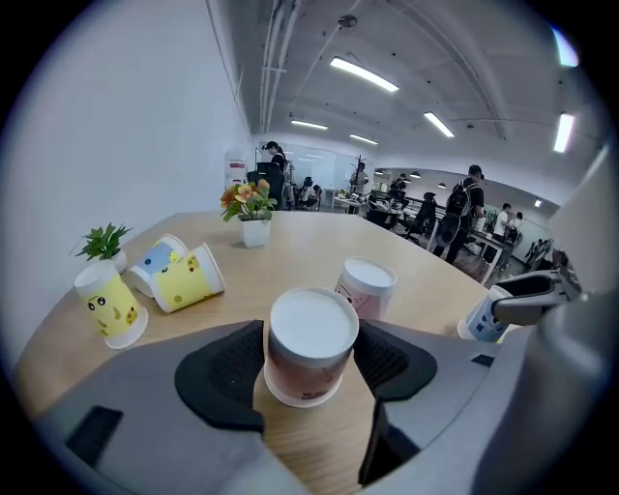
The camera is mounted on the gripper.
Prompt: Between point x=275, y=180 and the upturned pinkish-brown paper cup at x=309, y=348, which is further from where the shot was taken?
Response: point x=275, y=180

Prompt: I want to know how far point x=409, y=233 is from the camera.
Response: 290.5 centimetres

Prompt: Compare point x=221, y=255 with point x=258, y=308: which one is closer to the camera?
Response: point x=258, y=308

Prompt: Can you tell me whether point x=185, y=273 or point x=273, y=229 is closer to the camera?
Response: point x=185, y=273

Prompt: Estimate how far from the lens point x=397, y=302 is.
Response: 21.4 centimetres

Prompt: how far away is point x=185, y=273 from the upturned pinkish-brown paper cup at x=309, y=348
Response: 16.1 centimetres

